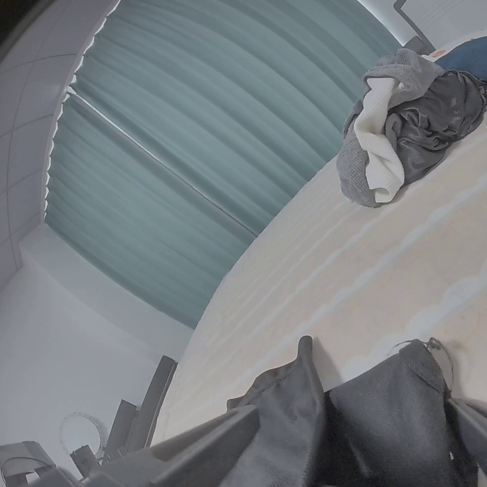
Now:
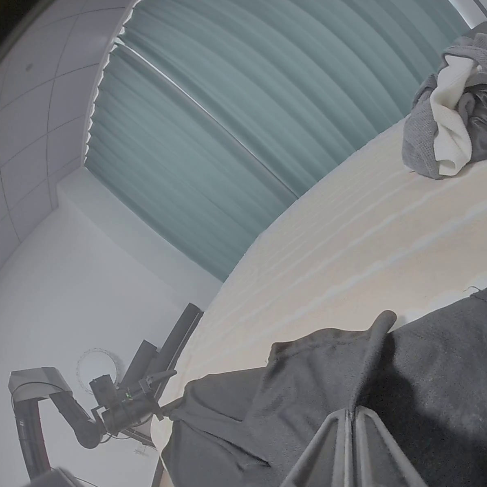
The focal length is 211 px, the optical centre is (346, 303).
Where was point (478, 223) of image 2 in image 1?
[414, 252]
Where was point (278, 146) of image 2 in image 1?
[232, 187]
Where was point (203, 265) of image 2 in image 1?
[172, 315]
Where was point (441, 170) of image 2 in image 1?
[377, 198]
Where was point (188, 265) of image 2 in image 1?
[157, 317]
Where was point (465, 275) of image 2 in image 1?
[403, 314]
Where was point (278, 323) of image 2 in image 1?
[240, 378]
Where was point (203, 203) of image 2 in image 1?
[164, 251]
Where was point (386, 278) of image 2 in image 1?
[330, 324]
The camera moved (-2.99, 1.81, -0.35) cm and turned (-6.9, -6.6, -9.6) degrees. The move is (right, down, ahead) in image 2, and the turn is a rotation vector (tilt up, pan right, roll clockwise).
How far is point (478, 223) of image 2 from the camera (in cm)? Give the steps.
Same point in image 1: (414, 252)
Lens distortion: too large to triangulate
Depth ~ 15.1 cm
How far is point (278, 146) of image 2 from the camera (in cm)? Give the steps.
Same point in image 1: (232, 187)
Lens distortion: too large to triangulate
Depth ~ 128.6 cm
